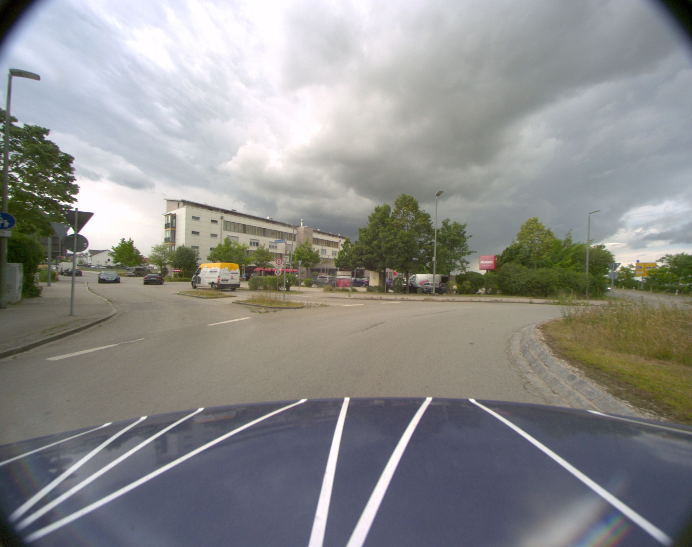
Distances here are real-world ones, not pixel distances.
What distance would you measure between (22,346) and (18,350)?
46cm

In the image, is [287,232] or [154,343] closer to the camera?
[154,343]

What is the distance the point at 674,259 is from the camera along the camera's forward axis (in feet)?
130

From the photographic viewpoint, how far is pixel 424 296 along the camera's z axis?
63.8ft

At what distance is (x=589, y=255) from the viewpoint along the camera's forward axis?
1117 inches

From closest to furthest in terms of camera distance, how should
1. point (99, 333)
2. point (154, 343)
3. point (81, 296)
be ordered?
point (154, 343) → point (99, 333) → point (81, 296)

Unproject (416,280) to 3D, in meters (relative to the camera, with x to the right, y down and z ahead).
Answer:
(7.62, 0.47, 26.82)

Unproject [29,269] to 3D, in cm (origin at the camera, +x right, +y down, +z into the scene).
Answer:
(-1535, -32, 1174)

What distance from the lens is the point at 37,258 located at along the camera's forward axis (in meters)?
11.8

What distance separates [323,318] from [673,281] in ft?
262

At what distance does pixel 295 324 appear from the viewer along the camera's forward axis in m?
8.03

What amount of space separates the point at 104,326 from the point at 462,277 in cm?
2475

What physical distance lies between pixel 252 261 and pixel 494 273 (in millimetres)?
39638

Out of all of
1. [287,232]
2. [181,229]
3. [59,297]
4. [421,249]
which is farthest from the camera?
[287,232]

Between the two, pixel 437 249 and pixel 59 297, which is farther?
pixel 437 249

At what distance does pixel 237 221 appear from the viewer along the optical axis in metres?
52.8

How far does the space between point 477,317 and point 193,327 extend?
10.7 metres

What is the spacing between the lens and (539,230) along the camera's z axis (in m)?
28.5

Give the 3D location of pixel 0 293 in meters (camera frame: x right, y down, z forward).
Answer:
(-15.57, 0.75, 10.91)

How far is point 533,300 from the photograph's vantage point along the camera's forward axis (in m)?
19.6

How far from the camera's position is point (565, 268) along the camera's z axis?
969 inches

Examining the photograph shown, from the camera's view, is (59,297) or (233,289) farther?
(233,289)

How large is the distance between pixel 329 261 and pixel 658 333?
74390 millimetres
